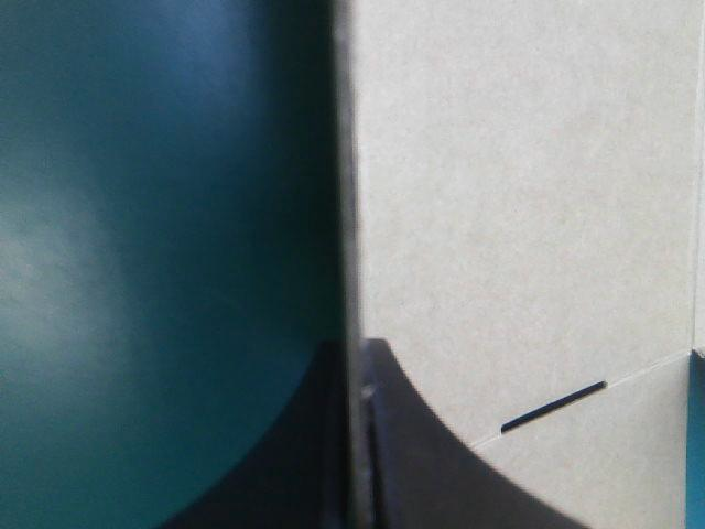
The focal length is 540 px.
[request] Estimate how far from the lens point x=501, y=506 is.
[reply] 6.1 centimeters
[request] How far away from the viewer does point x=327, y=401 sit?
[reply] 8.9 centimeters
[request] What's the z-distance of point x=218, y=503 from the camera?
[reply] 6.4 centimeters
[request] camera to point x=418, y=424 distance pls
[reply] 8.2 centimeters
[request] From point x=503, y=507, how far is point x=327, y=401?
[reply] 3.6 centimeters
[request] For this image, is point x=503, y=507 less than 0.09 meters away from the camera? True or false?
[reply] true
